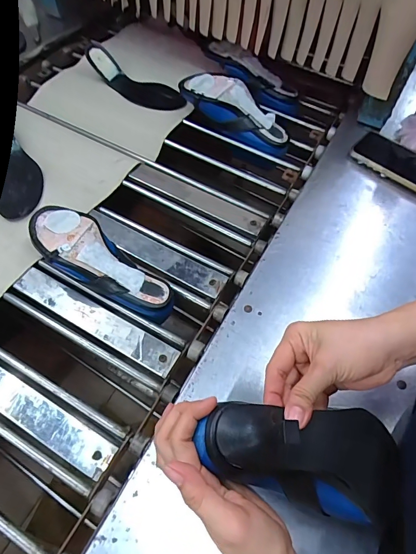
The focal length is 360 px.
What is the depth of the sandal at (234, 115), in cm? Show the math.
Endpoints: (192, 75), (285, 152)
Real span ≈ 23.0 cm
Apparent span = √((285 - 192)² + (152 - 75)²) = 121 px
Distance from the camera = focal length × real span / apparent span = 360 × 23.0 / 121 = 68.4 cm
